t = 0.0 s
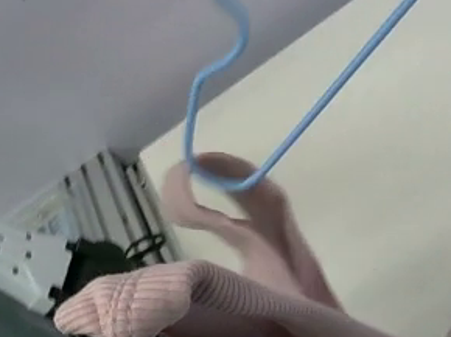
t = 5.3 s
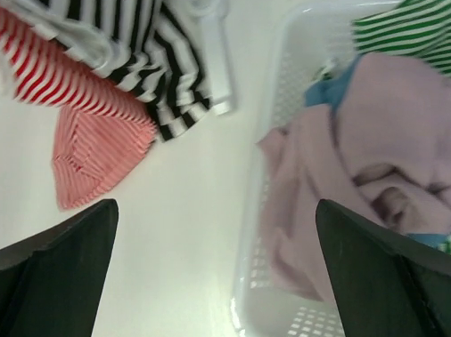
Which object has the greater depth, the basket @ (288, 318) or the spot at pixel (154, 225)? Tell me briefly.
Farther: the spot at pixel (154, 225)
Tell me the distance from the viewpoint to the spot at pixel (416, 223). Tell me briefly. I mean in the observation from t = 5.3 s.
Depth: 0.276 m.
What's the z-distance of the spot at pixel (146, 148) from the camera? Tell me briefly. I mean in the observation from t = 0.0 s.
Maybe 0.888 m.
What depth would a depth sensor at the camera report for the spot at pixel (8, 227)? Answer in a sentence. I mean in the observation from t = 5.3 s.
I'd estimate 0.583 m.
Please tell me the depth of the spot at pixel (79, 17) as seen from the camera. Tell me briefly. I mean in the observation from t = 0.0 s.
Estimated at 0.732 m.
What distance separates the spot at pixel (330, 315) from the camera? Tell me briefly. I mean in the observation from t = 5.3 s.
0.361 m.
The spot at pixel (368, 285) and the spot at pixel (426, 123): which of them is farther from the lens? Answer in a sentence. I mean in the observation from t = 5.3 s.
The spot at pixel (426, 123) is further.
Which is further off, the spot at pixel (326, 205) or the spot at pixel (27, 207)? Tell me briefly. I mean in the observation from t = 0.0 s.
The spot at pixel (27, 207).
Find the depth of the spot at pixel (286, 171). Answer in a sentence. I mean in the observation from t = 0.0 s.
The depth is 0.696 m.
